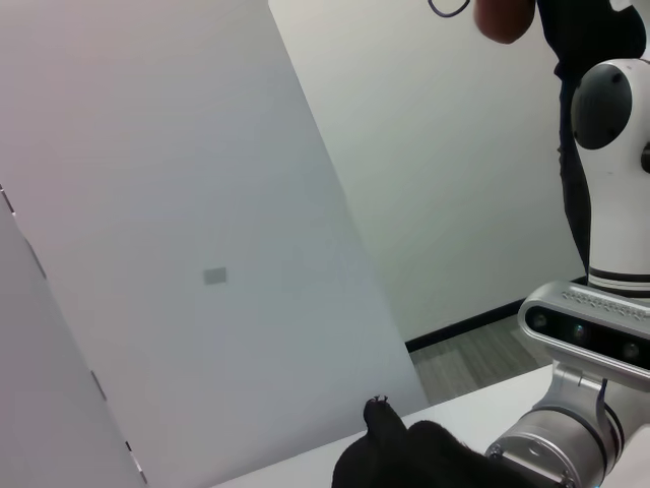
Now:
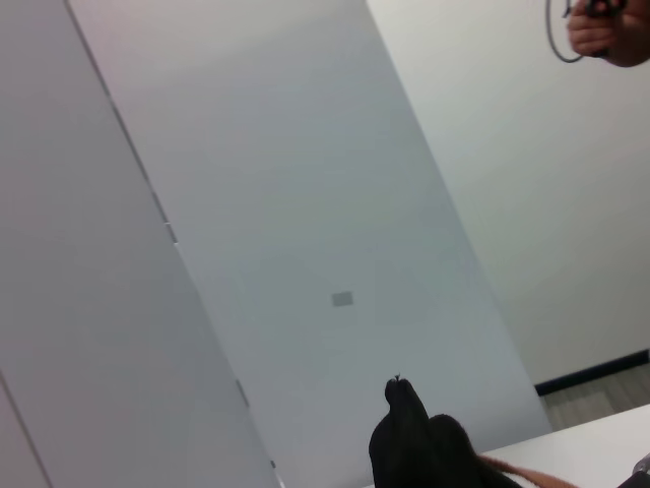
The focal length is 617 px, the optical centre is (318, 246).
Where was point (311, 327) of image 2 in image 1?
[179, 308]
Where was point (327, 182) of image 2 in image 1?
[196, 145]
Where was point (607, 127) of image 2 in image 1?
[466, 98]
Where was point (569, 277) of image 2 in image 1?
[429, 242]
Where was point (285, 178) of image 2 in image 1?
[147, 139]
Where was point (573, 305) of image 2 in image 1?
[432, 269]
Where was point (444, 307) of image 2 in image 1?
[324, 283]
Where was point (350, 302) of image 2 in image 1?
[224, 279]
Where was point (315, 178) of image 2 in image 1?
[182, 140]
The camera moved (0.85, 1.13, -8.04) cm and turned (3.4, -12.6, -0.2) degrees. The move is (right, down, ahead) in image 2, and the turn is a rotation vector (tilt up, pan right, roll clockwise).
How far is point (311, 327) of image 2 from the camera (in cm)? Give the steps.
Match in image 1: (179, 308)
Lens distortion: small
Corrected for the turn = (179, 308) rotated by (-3.4, 12.6, 0.2) degrees = (316, 343)
Disparity in y = 343 − 327 = 16 px
Pixels from centre = 343 − 246 = 97 px
Depth = (focal length × move down − pixels from centre × move ahead) ÷ disparity = (617 × 1.13 − 97 × (-8.04)) ÷ 16 = (697.21 − (-779.88)) ÷ 16 = 1477.09 ÷ 16 = 92.3 cm
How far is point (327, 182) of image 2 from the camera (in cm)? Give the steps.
Match in image 1: (196, 145)
Lens distortion: small
Corrected for the turn = (196, 145) rotated by (-3.4, 12.6, 0.2) degrees = (334, 184)
Disparity in x = 334 − 327 = 7 px, too small to triangulate
Depth ≈ 91.3 cm
